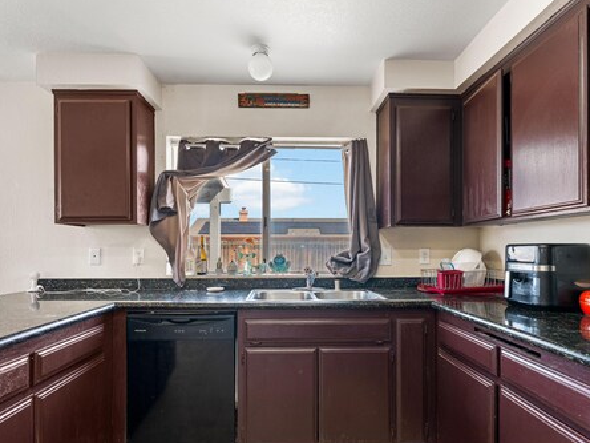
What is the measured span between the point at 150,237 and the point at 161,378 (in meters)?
1.06

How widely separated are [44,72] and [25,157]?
27.2 inches

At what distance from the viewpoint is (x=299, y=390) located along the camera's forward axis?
215 centimetres

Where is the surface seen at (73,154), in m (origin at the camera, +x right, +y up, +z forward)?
(-1.38, 0.41, 2.50)

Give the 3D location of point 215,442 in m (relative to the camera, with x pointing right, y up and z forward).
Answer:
(-0.44, -1.23, 2.13)

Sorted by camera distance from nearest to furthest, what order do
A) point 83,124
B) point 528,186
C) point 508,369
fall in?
point 508,369 → point 528,186 → point 83,124

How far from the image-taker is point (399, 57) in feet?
8.40

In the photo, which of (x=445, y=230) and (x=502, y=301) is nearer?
(x=502, y=301)

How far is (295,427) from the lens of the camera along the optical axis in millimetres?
2134

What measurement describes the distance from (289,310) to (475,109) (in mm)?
1638

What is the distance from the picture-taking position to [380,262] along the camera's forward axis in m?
2.88

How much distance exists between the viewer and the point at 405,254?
2.91 m

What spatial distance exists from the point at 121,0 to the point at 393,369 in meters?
2.36

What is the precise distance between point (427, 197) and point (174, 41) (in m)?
1.81

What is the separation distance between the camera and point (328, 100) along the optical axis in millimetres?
2970

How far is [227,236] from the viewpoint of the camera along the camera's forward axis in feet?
9.82

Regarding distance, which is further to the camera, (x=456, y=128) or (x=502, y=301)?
(x=456, y=128)

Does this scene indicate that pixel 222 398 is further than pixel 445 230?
No

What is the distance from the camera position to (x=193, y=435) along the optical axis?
2.13 metres

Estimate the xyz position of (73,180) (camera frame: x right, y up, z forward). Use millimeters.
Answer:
(-1389, 254, 2501)

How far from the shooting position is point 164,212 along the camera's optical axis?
269cm

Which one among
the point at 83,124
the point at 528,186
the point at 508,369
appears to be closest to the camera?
the point at 508,369

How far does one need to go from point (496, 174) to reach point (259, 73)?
1.43m
